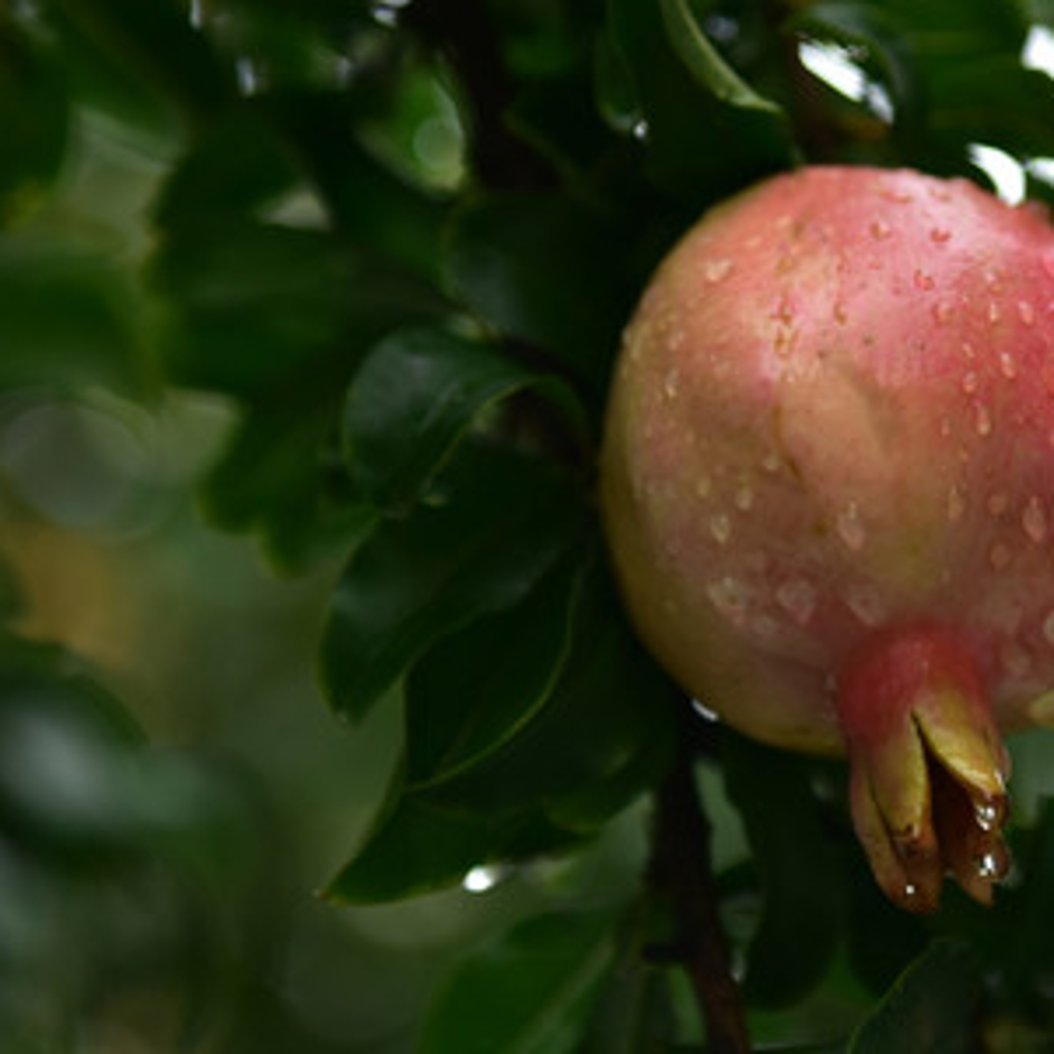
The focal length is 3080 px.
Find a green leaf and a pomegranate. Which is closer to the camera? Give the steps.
Green leaf: at (688, 78), depth ≈ 42.3 cm
Pomegranate: at (898, 491), depth ≈ 37.9 cm
Compare the depths: 37.9 < 42.3
Closer: pomegranate
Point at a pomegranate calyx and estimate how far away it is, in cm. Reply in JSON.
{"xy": [926, 768], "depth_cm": 37.8}
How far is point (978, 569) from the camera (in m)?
0.382
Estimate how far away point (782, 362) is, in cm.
38.7
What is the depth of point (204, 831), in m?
0.567
